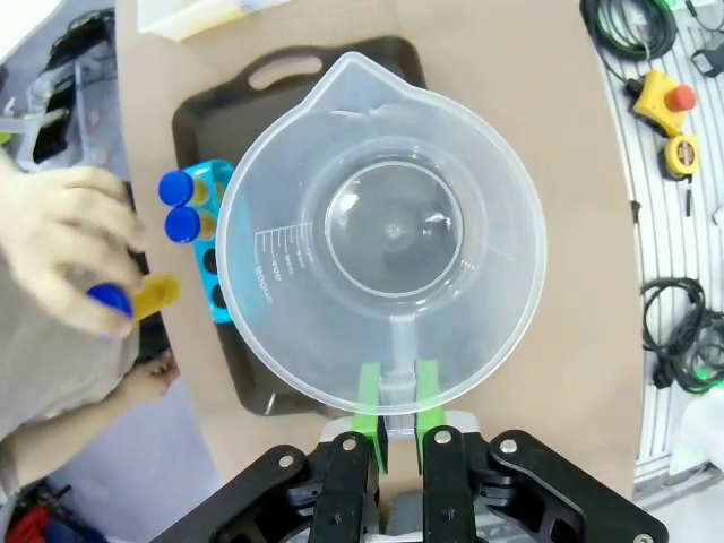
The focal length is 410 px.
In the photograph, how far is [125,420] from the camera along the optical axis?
5.431 feet

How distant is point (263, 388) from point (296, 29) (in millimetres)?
436

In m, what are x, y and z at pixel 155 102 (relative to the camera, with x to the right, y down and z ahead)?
(-0.269, -0.225, 0.446)

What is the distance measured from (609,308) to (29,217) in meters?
0.550

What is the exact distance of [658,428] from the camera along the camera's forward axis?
57.6 cm

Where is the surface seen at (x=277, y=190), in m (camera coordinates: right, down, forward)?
(-0.028, -0.028, 0.129)

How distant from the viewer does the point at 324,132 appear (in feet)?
0.402

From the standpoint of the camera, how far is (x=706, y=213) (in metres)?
0.507

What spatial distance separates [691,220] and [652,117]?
189 millimetres

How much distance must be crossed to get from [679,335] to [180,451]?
1.889 meters

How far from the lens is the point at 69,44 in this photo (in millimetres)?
1208

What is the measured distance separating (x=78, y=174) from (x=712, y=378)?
0.855 m

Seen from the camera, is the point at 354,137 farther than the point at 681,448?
No

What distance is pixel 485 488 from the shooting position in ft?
0.318

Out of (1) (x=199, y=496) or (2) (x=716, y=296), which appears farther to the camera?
(1) (x=199, y=496)

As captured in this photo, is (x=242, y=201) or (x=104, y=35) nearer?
(x=242, y=201)

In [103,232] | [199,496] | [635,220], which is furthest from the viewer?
[199,496]

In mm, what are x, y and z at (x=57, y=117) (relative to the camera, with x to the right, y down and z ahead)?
(-1213, -634, 1200)

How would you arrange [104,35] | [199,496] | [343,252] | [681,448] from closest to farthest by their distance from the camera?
[343,252] → [681,448] → [104,35] → [199,496]

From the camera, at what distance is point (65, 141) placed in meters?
1.186

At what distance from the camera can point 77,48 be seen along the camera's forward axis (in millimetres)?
1213

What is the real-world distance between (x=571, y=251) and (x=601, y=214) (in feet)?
0.187

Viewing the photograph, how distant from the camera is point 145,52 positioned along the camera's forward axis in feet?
1.429
